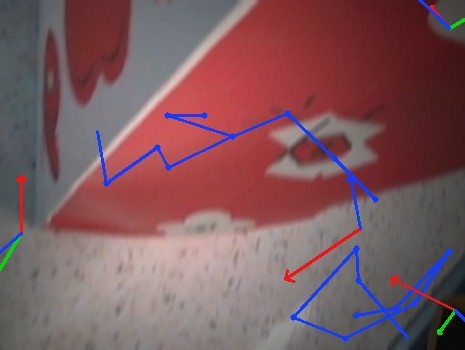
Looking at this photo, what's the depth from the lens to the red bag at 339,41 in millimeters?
88mm.
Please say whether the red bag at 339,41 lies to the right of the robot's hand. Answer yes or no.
Yes.
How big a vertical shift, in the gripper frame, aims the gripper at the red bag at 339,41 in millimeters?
Up by 45mm.
